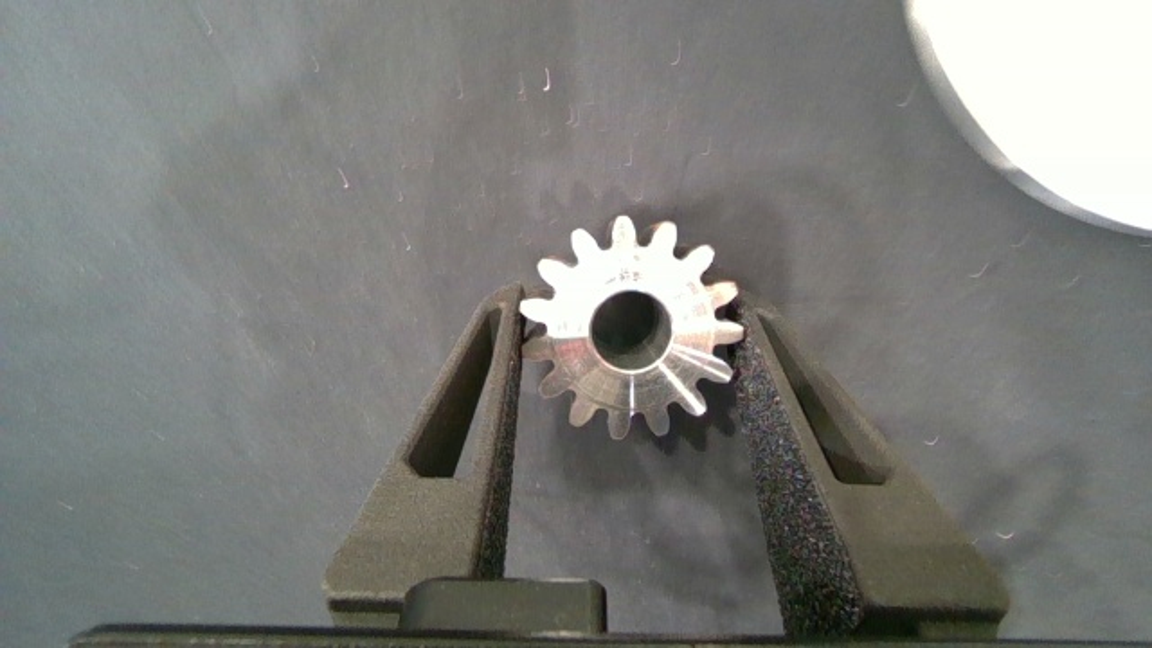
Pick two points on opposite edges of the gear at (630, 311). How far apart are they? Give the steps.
Real span ~ 3.9 cm
Edge pixels: (622, 216), (639, 413)
Apparent span = sqrt((639 - 622)**2 + (413 - 216)**2) = 198 px
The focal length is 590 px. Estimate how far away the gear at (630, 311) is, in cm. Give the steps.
Depth = focal length * real span / apparent span = 590 * 3.9 / 198 = 11.6 cm
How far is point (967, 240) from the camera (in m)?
0.140
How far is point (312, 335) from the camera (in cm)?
15.1
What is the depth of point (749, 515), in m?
0.150
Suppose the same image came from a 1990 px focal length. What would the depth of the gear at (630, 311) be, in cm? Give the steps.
Depth = focal length * real span / apparent span = 1990 * 3.9 / 198 = 39.2 cm
